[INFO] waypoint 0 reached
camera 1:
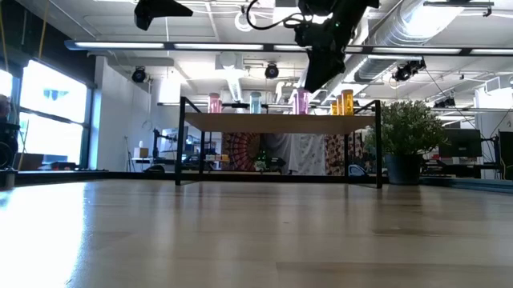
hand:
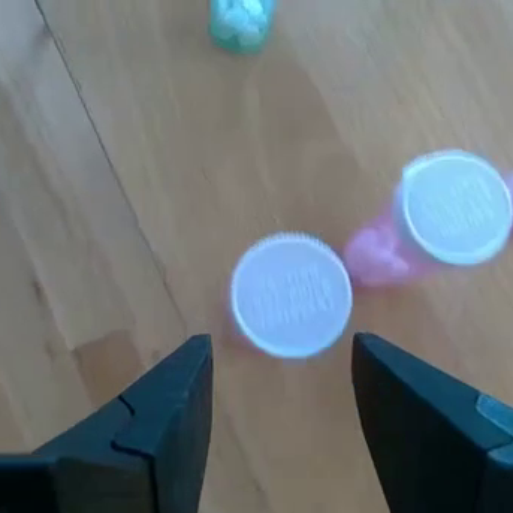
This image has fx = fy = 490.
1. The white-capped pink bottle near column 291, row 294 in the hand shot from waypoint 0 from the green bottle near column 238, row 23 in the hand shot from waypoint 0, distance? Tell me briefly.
Straight line: 4.4 inches.
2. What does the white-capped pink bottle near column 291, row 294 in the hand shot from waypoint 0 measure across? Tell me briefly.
It's about 1.1 inches across.
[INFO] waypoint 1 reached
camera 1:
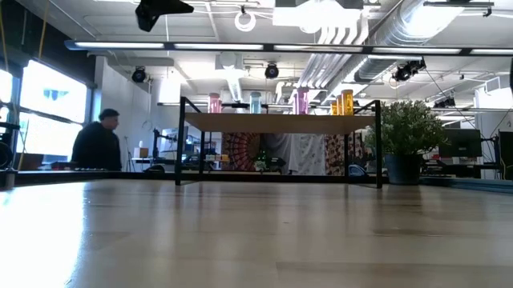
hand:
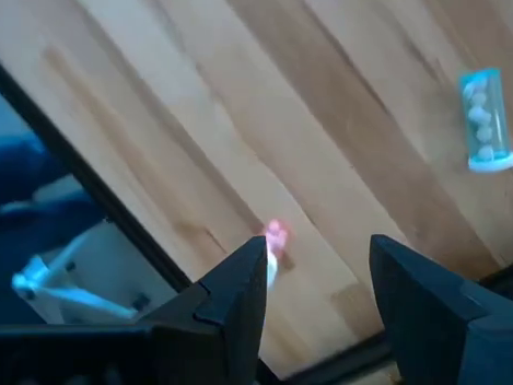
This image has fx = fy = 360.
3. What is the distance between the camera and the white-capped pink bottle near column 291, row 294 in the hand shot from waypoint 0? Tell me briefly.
Depth: 4.4 inches.
